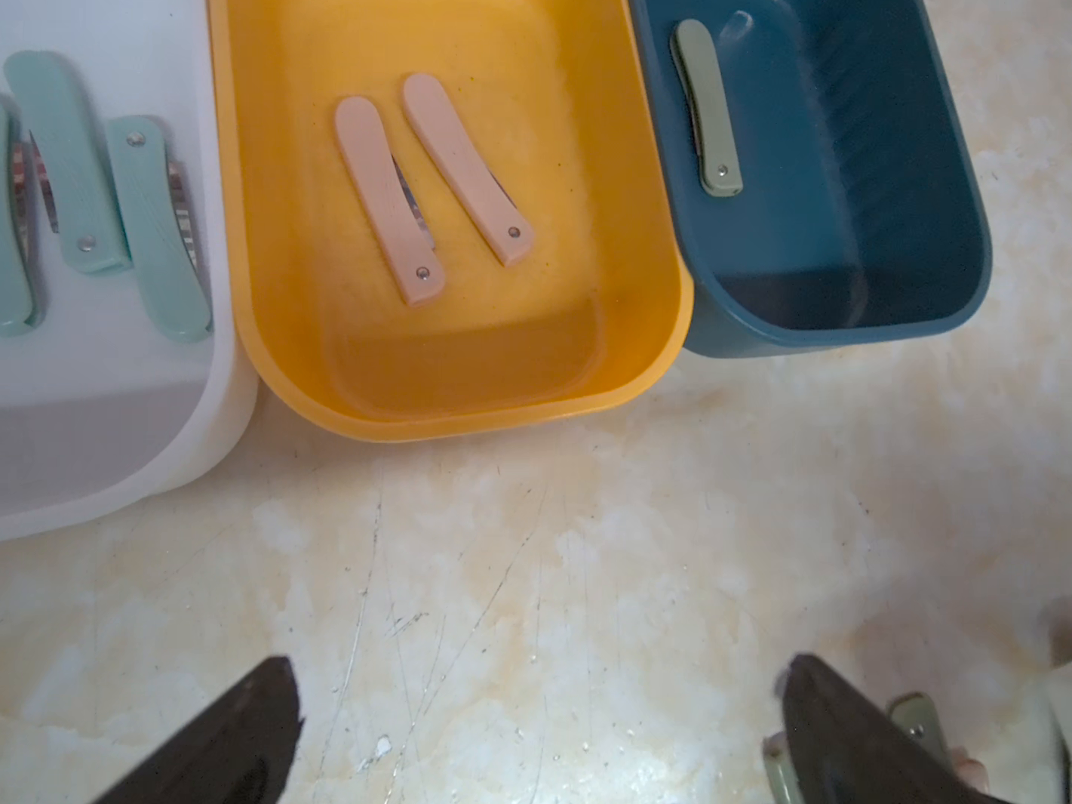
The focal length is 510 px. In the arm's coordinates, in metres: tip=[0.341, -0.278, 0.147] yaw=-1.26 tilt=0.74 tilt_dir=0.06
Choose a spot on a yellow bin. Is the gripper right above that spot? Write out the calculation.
Yellow bin: pixel (542, 339)
Going straight down, the gripper lands at: (466, 595)
Error right in the picture ≈ 0.032 m
Error up in the picture ≈ 0.110 m
Picture right, in the arm's axes = (cos(yaw), sin(yaw)) = (cos(-1.26), sin(-1.26)) = (0.306, -0.952)
Picture up, in the arm's axes = (-sin(yaw), cos(yaw)) = (0.952, 0.306)
Move = error right × picture right + error up × picture up = 0.032 × (0.306, -0.952) + 0.110 × (0.952, 0.306) = (0.115, 0.003) m
New position = tip + move = (0.341, -0.278) + (0.115, 0.003) = (0.456, -0.275) m
Distance to move = √(0.115² + 0.003²) = 0.115 m
Lined up (within 0.02 m)? 0.115 ≥ 0.02, so no
